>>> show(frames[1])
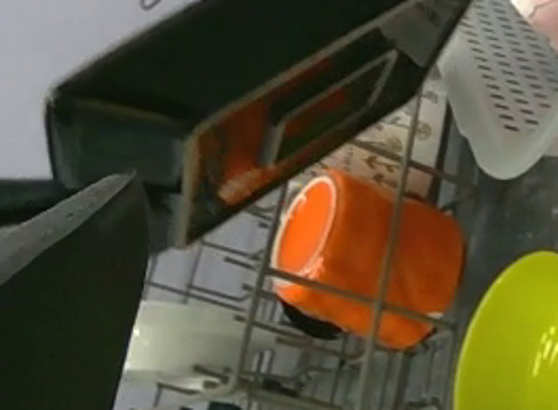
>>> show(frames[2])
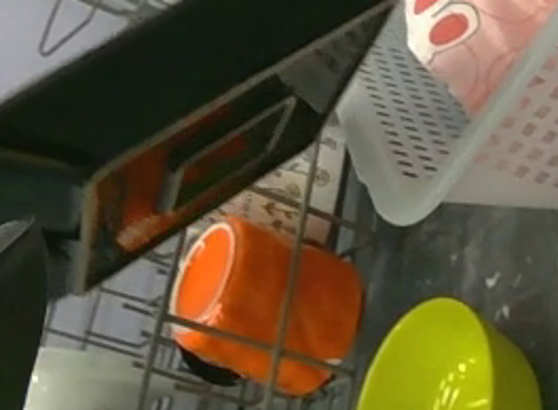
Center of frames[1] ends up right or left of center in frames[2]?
Left.

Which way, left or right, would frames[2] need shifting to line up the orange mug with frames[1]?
Right.

